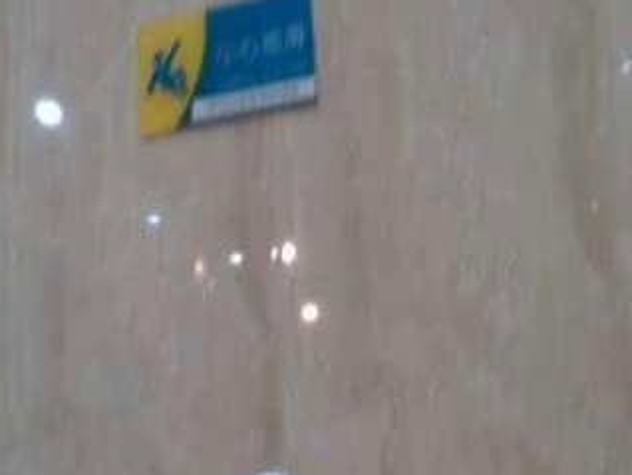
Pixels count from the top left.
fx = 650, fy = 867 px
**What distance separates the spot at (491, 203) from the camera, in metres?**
Roughly 0.40 m

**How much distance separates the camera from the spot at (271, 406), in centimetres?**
Roughly 38 cm

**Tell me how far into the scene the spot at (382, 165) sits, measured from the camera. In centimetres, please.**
Roughly 41 cm

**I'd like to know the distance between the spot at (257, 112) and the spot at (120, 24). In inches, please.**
Roughly 5 in

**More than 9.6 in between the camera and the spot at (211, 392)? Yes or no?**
Yes

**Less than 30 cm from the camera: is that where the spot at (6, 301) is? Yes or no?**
No

